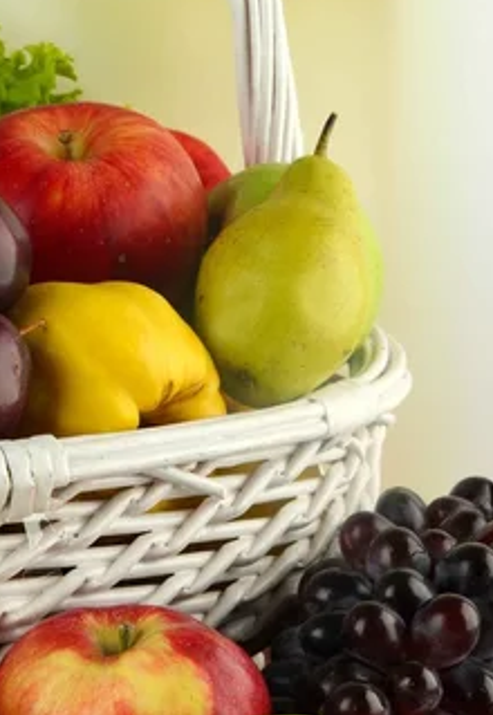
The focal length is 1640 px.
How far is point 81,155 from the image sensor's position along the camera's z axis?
37.4 inches

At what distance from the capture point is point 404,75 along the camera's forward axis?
7.39 ft

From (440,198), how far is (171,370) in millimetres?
1494

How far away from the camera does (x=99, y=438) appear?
73 cm

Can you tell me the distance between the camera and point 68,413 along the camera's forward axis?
79cm

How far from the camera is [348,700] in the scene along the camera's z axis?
0.70 m

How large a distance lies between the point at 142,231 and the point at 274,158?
0.51 ft

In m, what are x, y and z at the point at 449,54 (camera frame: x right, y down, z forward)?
(0.28, -0.42, 2.25)

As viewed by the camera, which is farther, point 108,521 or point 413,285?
point 413,285

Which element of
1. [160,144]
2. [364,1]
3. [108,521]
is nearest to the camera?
[108,521]

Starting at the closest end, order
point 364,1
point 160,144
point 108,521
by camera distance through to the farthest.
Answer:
point 108,521, point 160,144, point 364,1

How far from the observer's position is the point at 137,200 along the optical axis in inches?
36.1

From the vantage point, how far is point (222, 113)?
88.2 inches

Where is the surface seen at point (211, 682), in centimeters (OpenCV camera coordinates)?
(-1, 14, 71)

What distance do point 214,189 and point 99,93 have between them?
1257 millimetres

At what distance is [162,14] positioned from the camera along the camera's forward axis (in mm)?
2228

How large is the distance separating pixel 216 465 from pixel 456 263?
4.99 feet

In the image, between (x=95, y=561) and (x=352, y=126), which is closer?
(x=95, y=561)

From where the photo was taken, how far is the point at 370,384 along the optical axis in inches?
34.5

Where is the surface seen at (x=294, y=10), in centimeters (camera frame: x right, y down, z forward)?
(7, -48, 223)

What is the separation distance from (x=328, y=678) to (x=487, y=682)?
0.07 metres

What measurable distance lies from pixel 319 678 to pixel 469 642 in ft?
0.23

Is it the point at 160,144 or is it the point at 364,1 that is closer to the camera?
the point at 160,144
